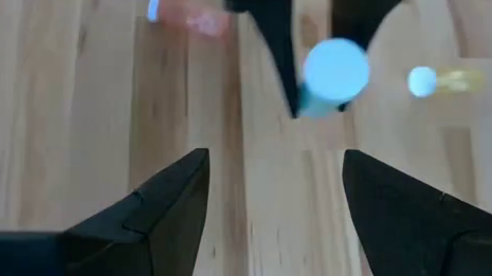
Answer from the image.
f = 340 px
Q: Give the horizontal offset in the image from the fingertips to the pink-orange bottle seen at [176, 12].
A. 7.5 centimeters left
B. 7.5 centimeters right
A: A
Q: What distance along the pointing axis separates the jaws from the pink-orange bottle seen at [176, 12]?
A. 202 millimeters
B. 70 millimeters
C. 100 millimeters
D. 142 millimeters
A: A
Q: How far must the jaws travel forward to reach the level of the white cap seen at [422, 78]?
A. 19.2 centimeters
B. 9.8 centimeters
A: A
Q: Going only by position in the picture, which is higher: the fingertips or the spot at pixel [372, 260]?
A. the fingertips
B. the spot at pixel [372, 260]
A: A
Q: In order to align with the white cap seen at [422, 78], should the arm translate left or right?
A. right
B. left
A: A
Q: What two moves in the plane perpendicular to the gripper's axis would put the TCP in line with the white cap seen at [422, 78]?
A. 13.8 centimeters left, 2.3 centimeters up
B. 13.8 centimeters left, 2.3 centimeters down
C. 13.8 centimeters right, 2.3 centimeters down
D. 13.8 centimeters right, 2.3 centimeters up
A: C
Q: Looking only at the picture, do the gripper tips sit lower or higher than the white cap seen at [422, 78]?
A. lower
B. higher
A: A
